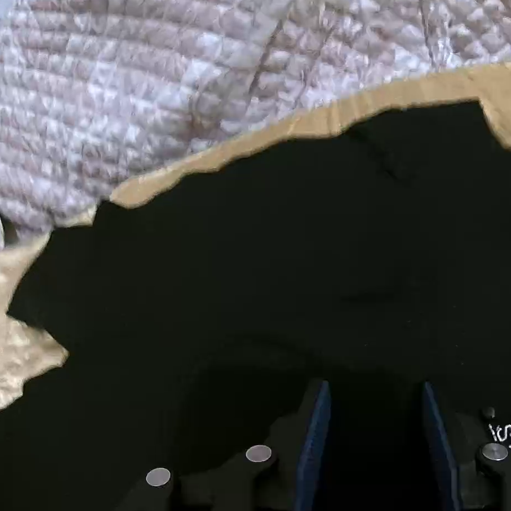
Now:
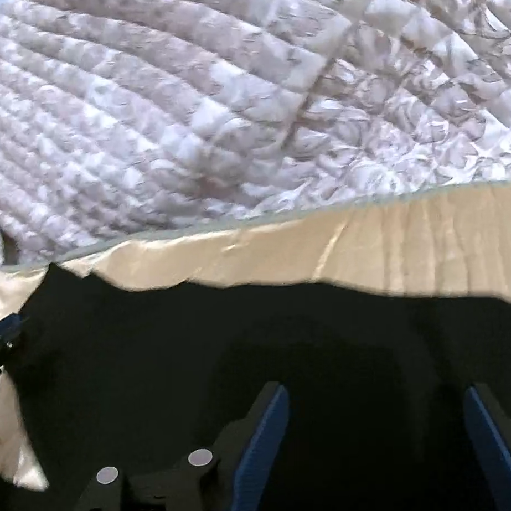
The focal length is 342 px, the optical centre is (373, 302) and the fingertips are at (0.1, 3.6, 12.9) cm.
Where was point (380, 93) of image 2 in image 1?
[316, 43]
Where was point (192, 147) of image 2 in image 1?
[184, 96]
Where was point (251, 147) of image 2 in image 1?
[228, 90]
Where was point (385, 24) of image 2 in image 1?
out of view
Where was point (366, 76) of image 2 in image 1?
[304, 32]
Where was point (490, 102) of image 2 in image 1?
[395, 37]
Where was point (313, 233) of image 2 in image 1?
[277, 130]
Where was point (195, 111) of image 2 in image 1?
[185, 70]
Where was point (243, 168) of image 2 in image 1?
[222, 108]
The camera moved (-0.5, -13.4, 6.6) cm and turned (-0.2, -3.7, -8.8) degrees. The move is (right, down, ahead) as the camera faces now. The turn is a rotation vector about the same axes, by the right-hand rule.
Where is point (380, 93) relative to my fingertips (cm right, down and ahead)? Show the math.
Match in image 1: (316, 43)
Lens distortion: too large to triangulate
Depth ≈ 23.3 cm
Right of the camera ≈ 0.5 cm
Down from the camera ≈ -16.5 cm
From the fingertips = (right, down, depth) - fingertips = (0.5, -16.5, 23.3) - (0.1, 3.6, 12.9) = (0.4, -20.1, 10.4) cm
Between the fingers? no
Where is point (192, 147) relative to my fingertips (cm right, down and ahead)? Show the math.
Match in image 1: (184, 96)
Lens distortion: too large to triangulate
Depth ≈ 24.5 cm
Right of the camera ≈ -15.8 cm
Down from the camera ≈ -13.5 cm
From the fingertips = (right, down, depth) - fingertips = (-15.8, -13.5, 24.5) - (0.1, 3.6, 12.9) = (-15.9, -17.1, 11.6) cm
Between the fingers? no
